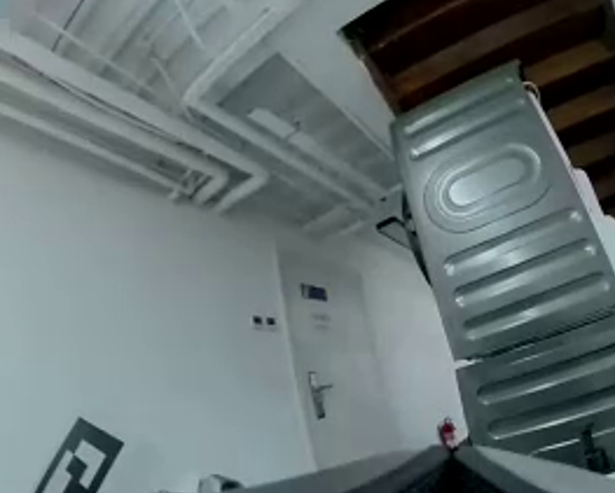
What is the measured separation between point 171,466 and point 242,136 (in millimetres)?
1654

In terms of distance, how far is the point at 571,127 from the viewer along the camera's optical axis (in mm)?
1512

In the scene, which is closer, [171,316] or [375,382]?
[171,316]

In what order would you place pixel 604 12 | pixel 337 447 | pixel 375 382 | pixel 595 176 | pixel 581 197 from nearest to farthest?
1. pixel 581 197
2. pixel 604 12
3. pixel 595 176
4. pixel 337 447
5. pixel 375 382

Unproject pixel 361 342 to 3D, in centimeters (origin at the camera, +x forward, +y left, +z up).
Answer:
(305.8, -44.0, -84.3)

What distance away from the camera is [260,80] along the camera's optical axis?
1.986 meters

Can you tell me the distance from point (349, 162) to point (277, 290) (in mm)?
1068

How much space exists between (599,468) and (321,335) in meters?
2.459

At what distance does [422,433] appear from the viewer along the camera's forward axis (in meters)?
2.861

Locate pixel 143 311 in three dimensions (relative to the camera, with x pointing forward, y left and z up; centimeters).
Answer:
(185.2, 83.4, -31.0)

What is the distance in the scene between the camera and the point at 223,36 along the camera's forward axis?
69.00 inches

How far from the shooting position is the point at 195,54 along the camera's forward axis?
1.831 metres

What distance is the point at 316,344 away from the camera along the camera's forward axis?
2.645 meters

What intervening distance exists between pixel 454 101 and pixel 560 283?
66.4 cm

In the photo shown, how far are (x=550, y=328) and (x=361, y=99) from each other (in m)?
1.619

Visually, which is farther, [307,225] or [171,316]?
[307,225]

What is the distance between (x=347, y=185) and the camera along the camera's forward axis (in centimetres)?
267.3

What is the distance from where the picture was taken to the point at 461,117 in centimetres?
97.7

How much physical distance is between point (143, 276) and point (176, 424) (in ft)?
2.440

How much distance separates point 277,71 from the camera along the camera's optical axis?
1.954 metres

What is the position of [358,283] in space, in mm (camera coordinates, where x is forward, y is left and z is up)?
(3438, -483, -361)

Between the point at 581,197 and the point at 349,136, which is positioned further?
the point at 349,136

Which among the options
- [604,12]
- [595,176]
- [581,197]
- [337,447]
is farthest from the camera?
[337,447]
